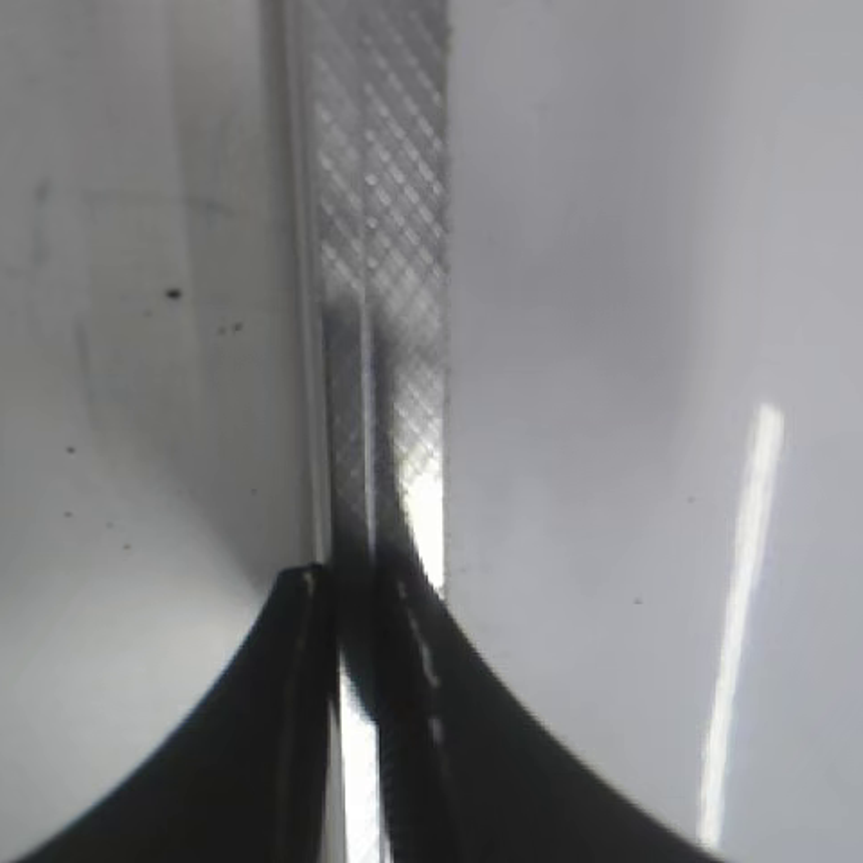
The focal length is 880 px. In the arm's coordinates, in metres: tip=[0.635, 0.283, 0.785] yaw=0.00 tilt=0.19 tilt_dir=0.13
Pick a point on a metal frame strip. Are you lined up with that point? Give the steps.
Metal frame strip: pixel (376, 270)
Going straight down, the gripper lands at: (335, 643)
Offset right in the picture ≈ 0.004 m
Offset up in the picture ≈ 0.053 m
Picture right, in the arm's axes = (cos(yaw), sin(yaw)) = (cos(0.00), sin(0.00)) = (1.000, 0.000)
Picture up, in the arm's axes = (-sin(yaw), cos(yaw)) = (0.000, 1.000)
Move = offset right × picture right + offset up × picture up = 0.004 × (1.000, 0.000) + 0.053 × (0.000, 1.000) = (0.004, 0.053) m
Goal = tip + move = (0.635, 0.283) + (0.004, 0.053) = (0.639, 0.336) m
Distance to move = √(0.004² + 0.053²) = 0.053 m
Lined up (within 0.02 m)? 0.053 ≥ 0.02, so no
